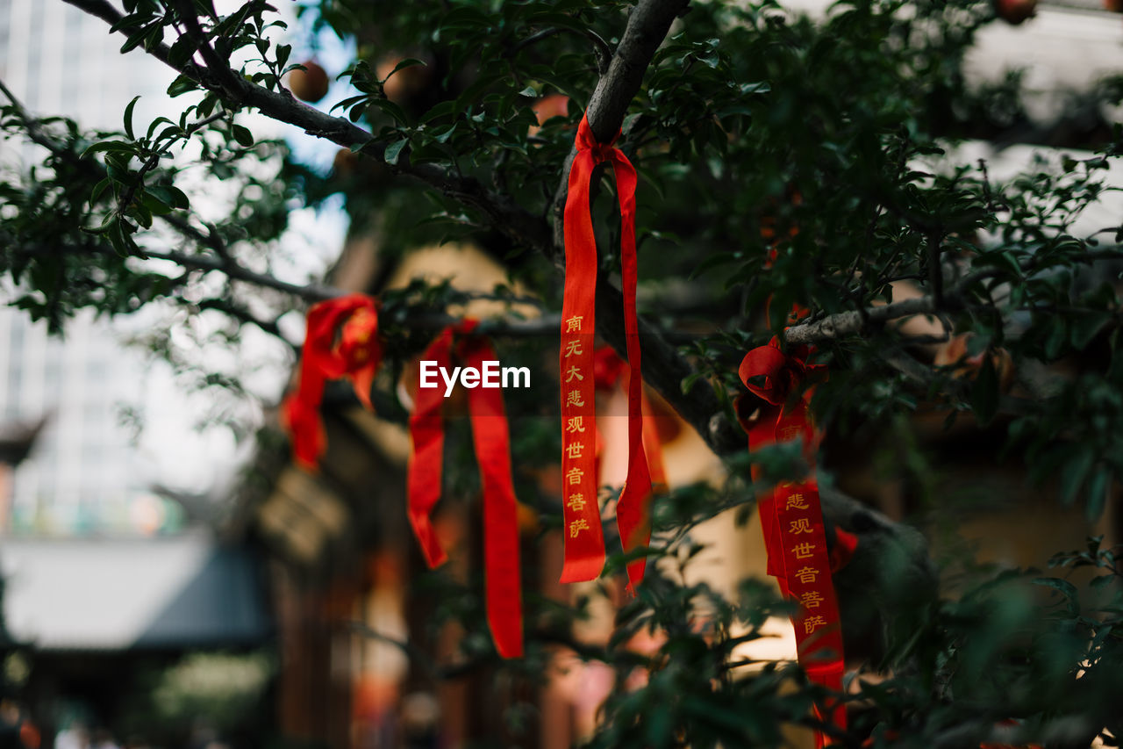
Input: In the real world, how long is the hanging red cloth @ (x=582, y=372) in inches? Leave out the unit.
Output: 15
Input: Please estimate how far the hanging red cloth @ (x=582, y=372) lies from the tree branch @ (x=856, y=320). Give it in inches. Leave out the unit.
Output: 10
